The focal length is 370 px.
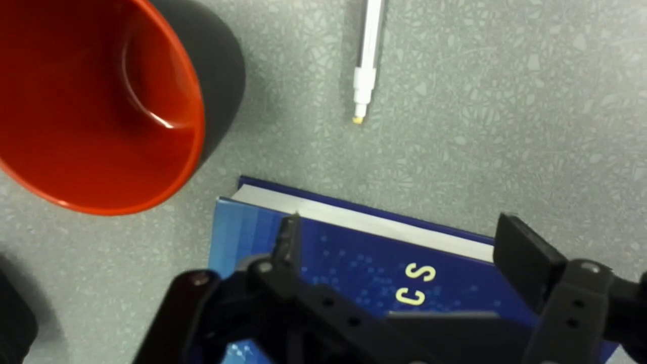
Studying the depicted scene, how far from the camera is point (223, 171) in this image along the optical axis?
0.742 ft

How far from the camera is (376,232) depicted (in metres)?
0.198

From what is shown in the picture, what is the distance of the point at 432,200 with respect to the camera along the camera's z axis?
222mm

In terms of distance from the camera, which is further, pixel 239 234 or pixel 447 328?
pixel 239 234

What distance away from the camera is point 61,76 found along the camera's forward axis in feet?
0.526

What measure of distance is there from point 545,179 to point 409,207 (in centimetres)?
7.7

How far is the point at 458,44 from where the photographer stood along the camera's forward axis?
18.6 centimetres

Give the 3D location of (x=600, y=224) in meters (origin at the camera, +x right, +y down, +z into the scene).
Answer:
(0.163, 0.024, 0.219)

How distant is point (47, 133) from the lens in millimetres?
150

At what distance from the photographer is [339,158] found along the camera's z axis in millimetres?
216

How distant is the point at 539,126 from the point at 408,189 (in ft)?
0.253

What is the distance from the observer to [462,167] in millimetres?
212

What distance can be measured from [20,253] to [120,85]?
6.56 inches

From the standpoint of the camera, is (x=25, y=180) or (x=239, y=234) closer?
(x=25, y=180)

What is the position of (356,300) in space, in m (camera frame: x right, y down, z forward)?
(0.017, 0.067, 0.211)

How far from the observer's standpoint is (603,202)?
213 millimetres

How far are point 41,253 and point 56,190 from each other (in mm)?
166

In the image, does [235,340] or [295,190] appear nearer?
[235,340]

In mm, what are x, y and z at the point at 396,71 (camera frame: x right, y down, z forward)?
(37, -59, 194)

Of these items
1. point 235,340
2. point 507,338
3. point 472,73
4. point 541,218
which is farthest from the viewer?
point 541,218

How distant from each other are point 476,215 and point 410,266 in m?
0.057

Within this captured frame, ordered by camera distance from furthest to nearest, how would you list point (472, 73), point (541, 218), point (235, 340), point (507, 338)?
point (541, 218)
point (472, 73)
point (235, 340)
point (507, 338)

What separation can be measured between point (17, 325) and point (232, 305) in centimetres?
25.6
